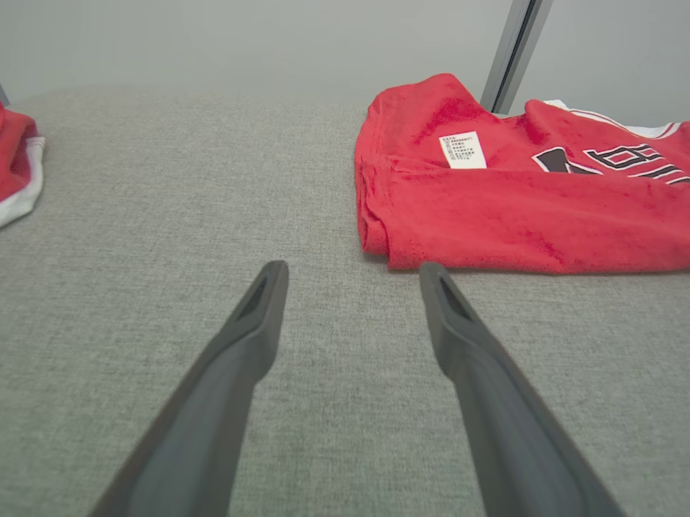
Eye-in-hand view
### Find the distance between the point at (305, 436) and the camera. Measure in cm.
12.8 cm

### What is the true 3D distance from the point at (391, 446) to the point at (306, 469) (cm)?
3.0 cm

### Looking at this photo, would you say the point at (152, 99) is nearer to the camera than the point at (355, 319)? Return a boolean.
False

### Depth check: which is nearer the camera, the point at (391, 446) or the point at (332, 319)?
The point at (391, 446)

### Give me the range from the camera to the point at (306, 469). Measure in cm.
12.1 cm

### Checking: how far is the point at (548, 27) from my camera right now (cm)?
57.4 cm

### How far does the point at (355, 319) sit from the point at (305, 436) (cm)?
5.1 cm

